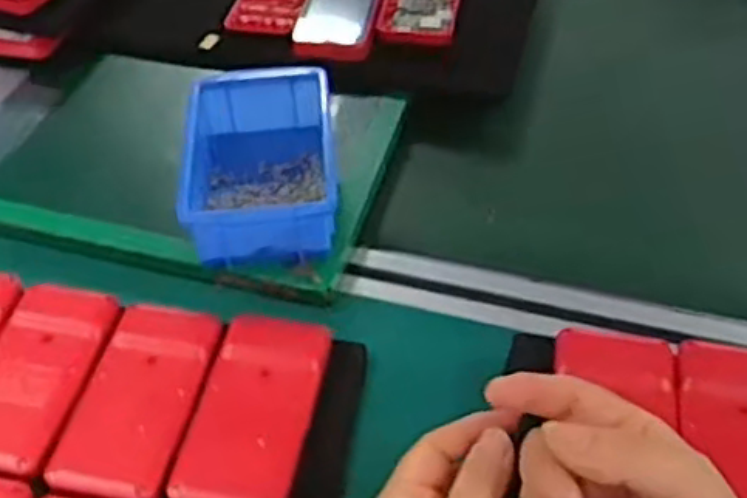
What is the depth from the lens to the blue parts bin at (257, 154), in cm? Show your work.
Edge pixels: (257, 69), (257, 261)
Real size across the view ≈ 13.1 cm
Apparent size = 261 - 69 = 192 px
Focal length ≈ 930 px
Depth = focal length · real size / apparent size = 930 · 13.1 / 192 = 63.5 cm
